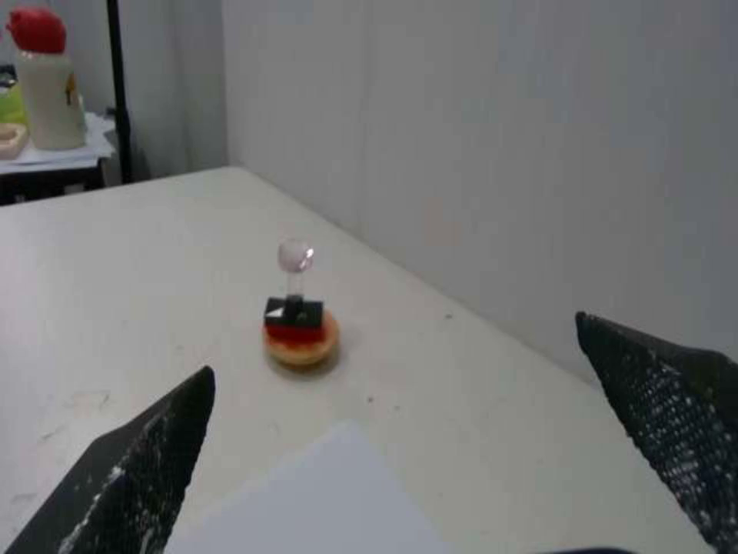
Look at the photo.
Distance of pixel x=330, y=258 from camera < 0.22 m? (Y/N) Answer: N
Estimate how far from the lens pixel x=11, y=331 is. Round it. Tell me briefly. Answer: Pixel x=11, y=331 lies at roughly 0.34 m from the camera.
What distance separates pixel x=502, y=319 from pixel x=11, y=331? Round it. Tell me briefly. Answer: The straight-line distance between pixel x=502, y=319 and pixel x=11, y=331 is 0.49 m.
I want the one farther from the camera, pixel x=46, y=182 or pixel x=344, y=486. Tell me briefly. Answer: Of pixel x=46, y=182 and pixel x=344, y=486, the more remote from the camera is pixel x=46, y=182.
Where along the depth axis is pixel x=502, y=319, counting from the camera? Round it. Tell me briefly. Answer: Pixel x=502, y=319 appears at a camera distance of 0.43 m.
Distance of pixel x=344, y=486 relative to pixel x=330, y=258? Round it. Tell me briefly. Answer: distance from pixel x=330, y=258 to pixel x=344, y=486 is roughly 0.27 m
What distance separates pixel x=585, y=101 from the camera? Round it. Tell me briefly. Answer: Pixel x=585, y=101 appears at a camera distance of 0.34 m.
